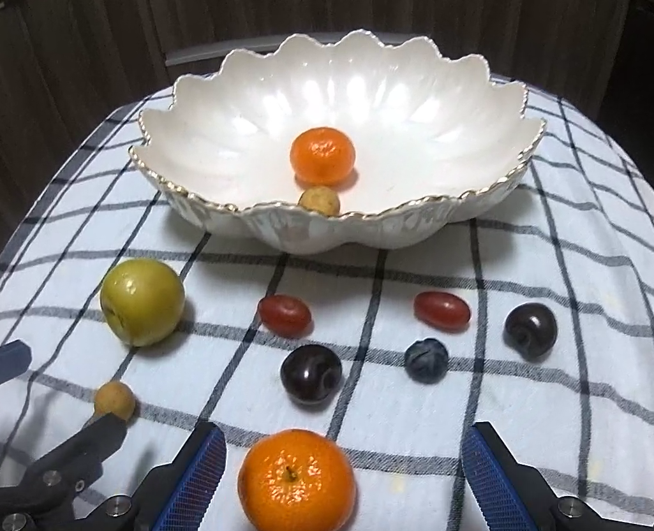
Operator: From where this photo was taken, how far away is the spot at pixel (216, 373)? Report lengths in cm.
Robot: 19.0 cm
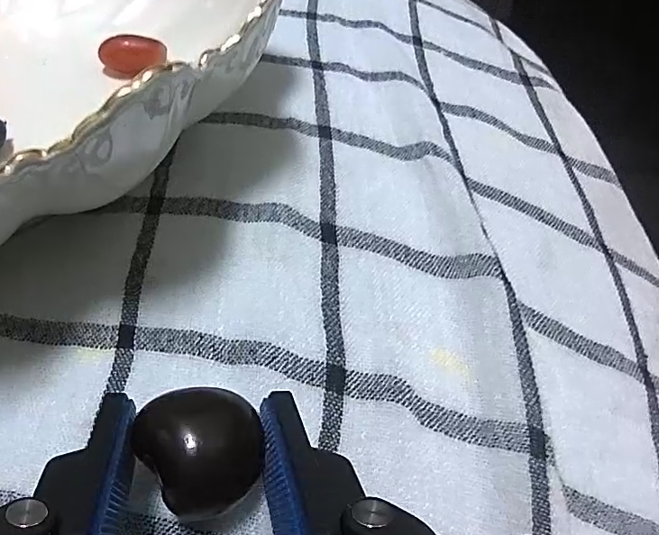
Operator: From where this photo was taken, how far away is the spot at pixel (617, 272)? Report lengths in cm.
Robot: 18.2 cm
